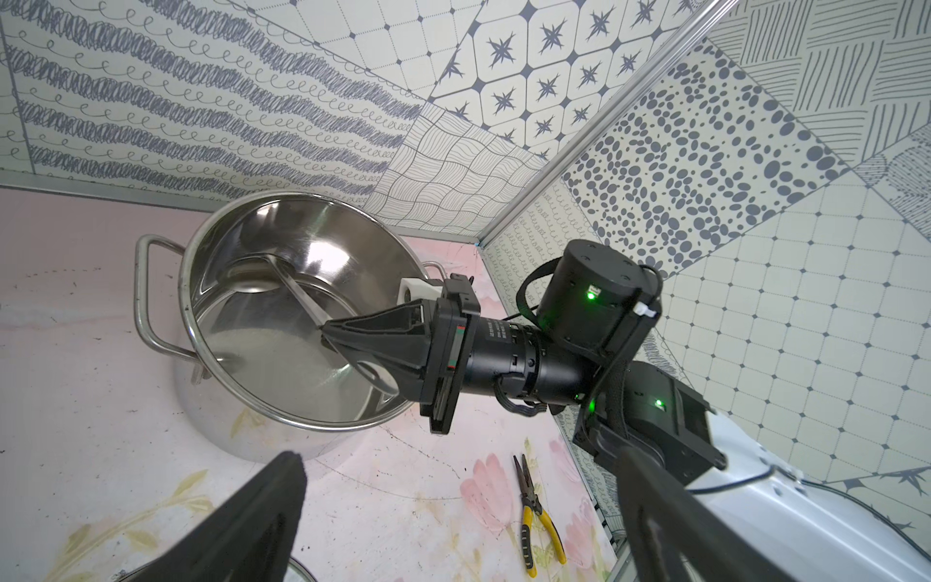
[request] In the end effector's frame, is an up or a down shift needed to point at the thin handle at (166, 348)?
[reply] down
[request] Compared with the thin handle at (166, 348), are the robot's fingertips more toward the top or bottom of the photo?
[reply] bottom
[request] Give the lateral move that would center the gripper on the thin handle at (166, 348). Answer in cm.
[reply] left by 20.7
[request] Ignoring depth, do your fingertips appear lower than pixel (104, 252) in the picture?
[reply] yes
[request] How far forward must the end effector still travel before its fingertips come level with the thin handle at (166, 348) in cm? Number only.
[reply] 12.4
